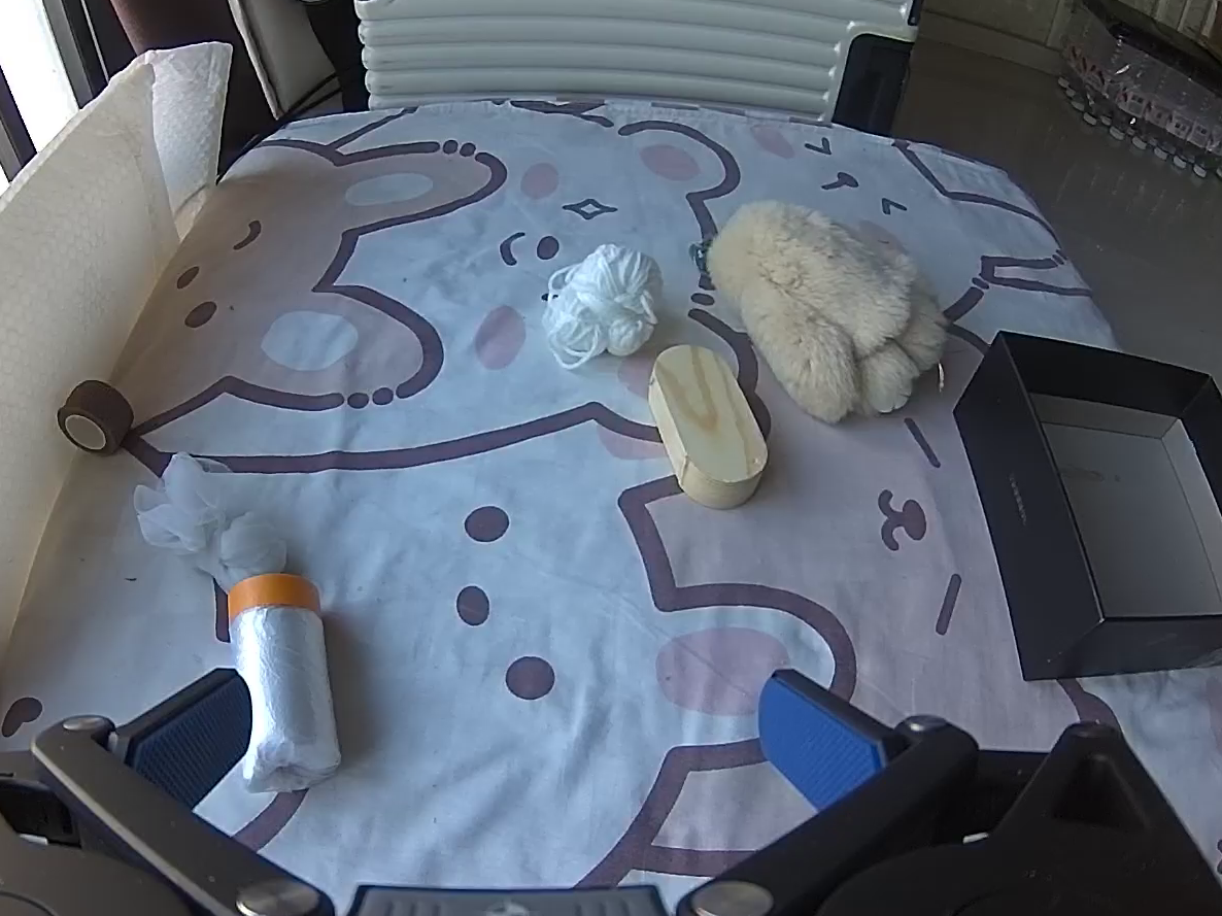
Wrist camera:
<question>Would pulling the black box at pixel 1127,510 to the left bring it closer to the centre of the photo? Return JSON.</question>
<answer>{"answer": "yes"}</answer>
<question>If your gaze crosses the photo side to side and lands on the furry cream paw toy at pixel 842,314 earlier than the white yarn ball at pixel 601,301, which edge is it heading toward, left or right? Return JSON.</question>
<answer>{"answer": "left"}</answer>
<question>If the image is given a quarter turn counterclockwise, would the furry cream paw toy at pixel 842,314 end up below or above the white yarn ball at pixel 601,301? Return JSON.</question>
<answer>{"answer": "above"}</answer>
